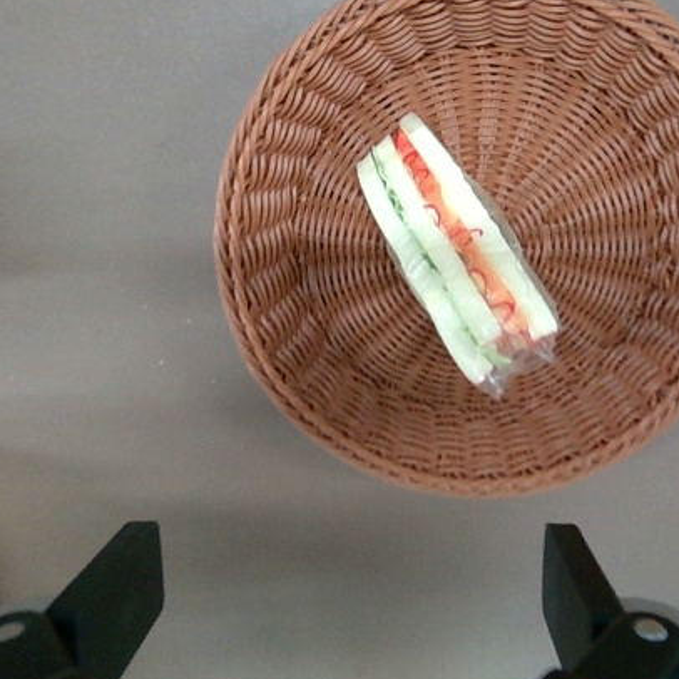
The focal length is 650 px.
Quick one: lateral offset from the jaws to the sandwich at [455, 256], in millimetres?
36 millimetres to the right.
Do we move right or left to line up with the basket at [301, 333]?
Left.
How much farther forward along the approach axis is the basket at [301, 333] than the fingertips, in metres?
About 0.237 metres.
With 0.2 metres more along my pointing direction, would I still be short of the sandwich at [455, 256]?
No.
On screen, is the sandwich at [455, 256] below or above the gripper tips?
Above.
